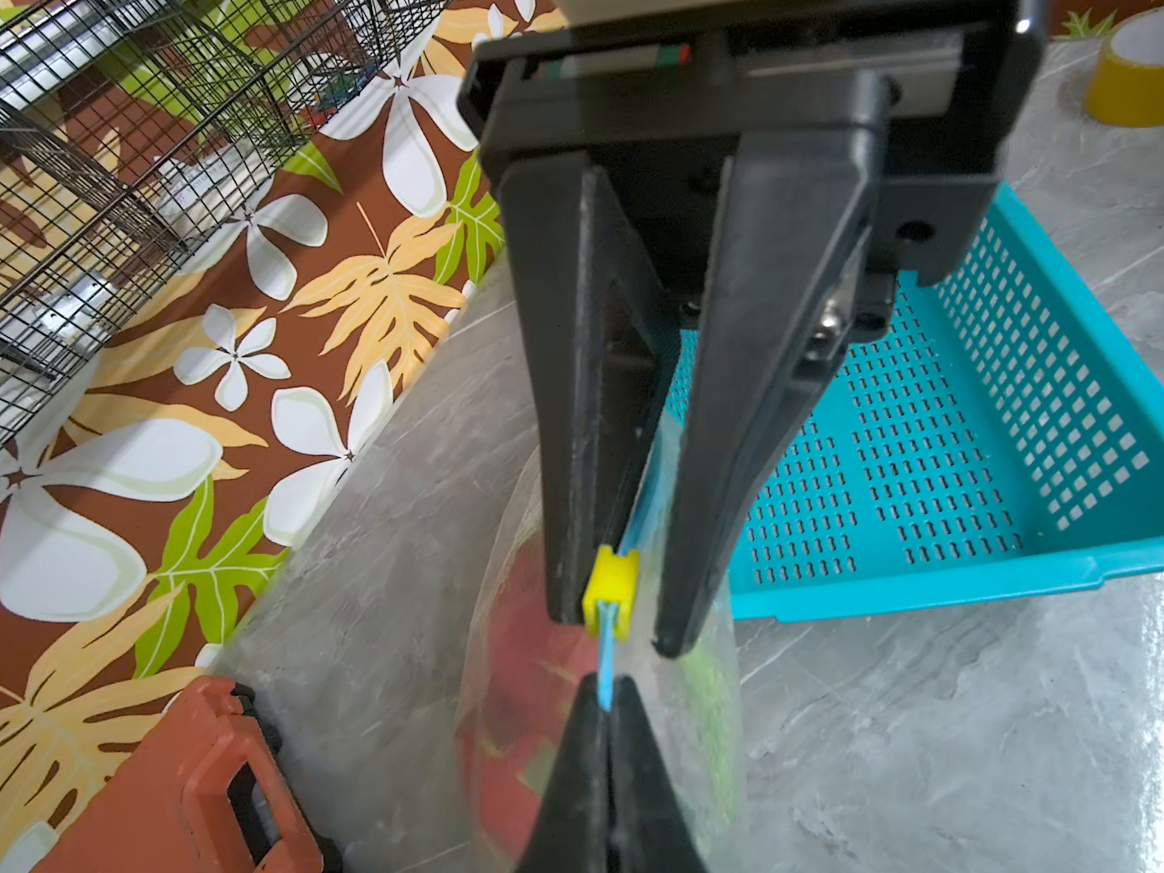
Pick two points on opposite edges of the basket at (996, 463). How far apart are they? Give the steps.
Actual span ≈ 22.6 cm
Opposite edges: (784, 620), (1135, 351)
Span in pixels = √((1135 - 784)² + (620 - 351)²) = 442 px
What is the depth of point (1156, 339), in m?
0.37
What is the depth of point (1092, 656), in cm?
29.3
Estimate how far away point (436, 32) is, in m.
0.63
